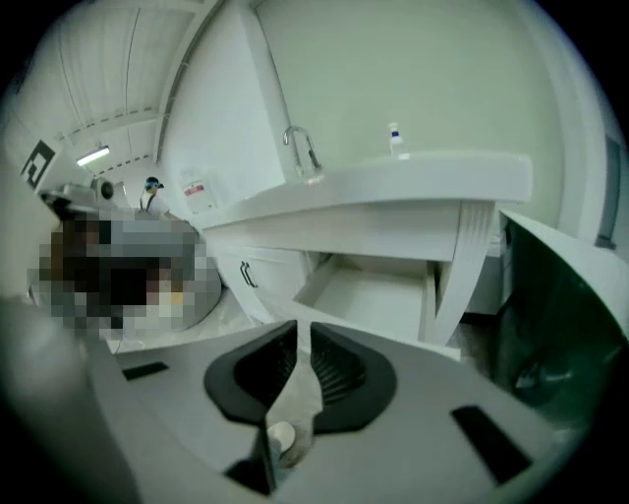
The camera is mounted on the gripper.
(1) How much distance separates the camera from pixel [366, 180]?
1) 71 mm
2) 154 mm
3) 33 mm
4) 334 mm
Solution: 2)
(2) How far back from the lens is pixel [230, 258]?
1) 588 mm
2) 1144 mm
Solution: 1)
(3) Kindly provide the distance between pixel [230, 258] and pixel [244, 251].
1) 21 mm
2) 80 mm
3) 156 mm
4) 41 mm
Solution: 3)
